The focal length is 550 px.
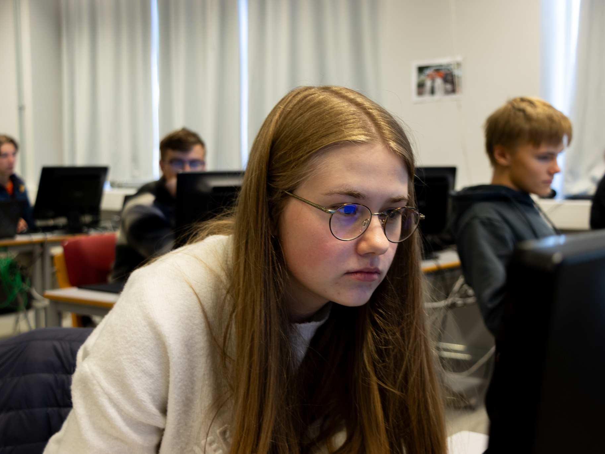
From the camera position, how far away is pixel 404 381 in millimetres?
909

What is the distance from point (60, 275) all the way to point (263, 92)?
2568 mm

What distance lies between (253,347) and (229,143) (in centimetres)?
429

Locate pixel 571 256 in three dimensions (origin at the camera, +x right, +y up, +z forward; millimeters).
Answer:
(121, -13, 244)

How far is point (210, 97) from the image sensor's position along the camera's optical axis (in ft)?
16.6

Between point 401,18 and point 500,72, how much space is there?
2.79 ft

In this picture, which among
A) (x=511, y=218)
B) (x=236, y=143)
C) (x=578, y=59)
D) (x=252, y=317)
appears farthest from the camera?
(x=236, y=143)

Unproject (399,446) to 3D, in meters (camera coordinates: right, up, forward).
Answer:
(0.16, -0.35, 0.88)

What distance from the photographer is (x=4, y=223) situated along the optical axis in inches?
156

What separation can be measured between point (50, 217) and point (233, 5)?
240 centimetres

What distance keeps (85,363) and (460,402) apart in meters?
0.78

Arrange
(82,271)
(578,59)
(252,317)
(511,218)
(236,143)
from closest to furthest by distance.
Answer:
(252,317) → (511,218) → (82,271) → (578,59) → (236,143)

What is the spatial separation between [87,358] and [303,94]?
511 millimetres

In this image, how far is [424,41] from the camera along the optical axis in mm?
3779

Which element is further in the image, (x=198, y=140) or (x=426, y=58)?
(x=426, y=58)

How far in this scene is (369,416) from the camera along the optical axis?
862mm

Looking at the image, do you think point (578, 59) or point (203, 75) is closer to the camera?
point (578, 59)

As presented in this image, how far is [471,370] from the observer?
132 inches

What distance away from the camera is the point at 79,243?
2.68 m

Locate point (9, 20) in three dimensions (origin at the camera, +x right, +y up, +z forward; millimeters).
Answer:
(-3196, 2256, 6063)

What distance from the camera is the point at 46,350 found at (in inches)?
41.3

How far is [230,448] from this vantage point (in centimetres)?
77

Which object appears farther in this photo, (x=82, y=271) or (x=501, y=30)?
(x=501, y=30)
